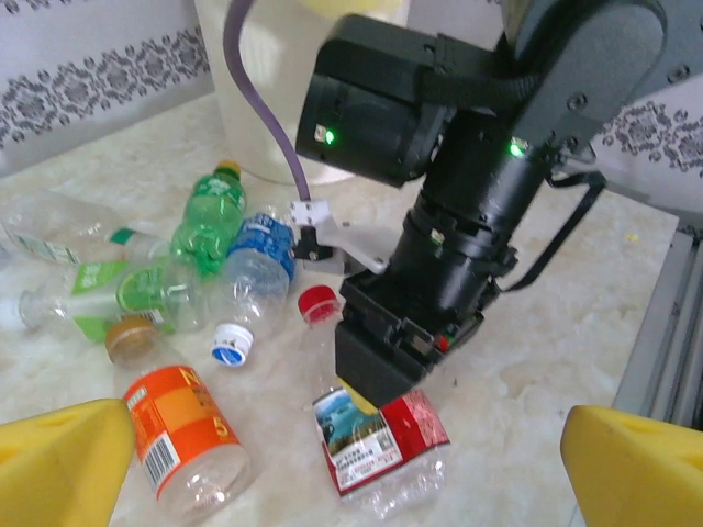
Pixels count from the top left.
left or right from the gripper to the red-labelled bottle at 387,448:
Right.
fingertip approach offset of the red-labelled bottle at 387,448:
133 millimeters.
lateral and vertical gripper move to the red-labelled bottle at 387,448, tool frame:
Right 26 millimeters; down 159 millimeters.
